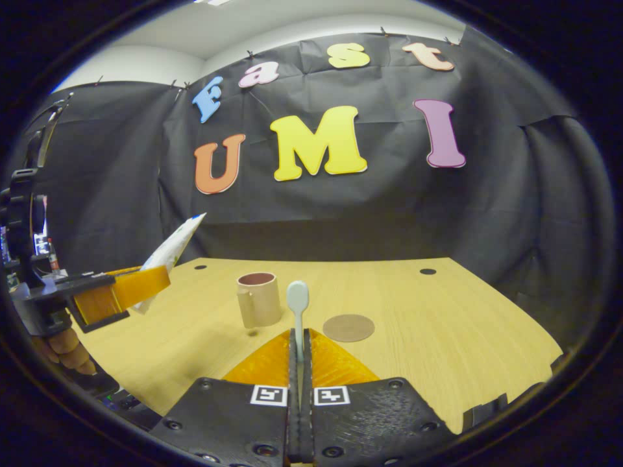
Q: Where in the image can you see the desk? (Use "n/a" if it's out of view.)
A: [438, 324]
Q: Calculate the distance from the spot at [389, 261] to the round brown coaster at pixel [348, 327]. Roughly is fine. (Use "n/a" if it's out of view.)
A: The distance is about 45 centimetres.
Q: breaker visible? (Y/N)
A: N
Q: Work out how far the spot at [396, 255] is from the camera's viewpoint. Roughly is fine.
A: It's 70 centimetres away.
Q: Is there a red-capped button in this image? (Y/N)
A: N
